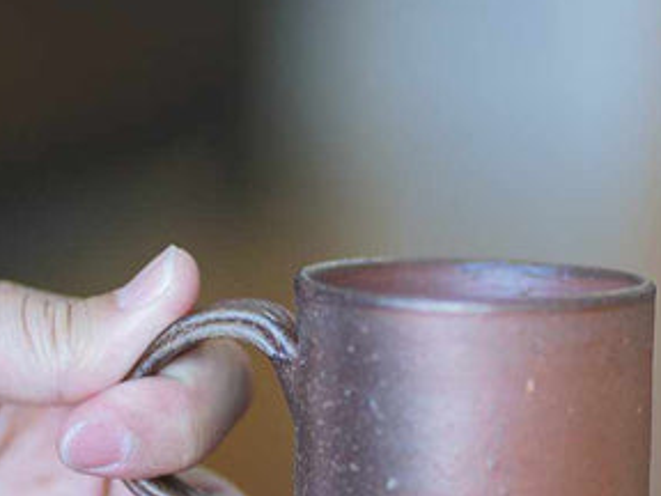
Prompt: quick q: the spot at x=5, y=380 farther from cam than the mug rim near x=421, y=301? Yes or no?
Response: Yes

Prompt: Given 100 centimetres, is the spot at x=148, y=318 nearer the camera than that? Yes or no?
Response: Yes

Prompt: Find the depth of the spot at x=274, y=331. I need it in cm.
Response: Roughly 61.2 centimetres

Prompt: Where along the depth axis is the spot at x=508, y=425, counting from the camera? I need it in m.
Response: Roughly 0.578 metres

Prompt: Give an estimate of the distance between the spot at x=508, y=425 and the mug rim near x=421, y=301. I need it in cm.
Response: Roughly 3.0 centimetres

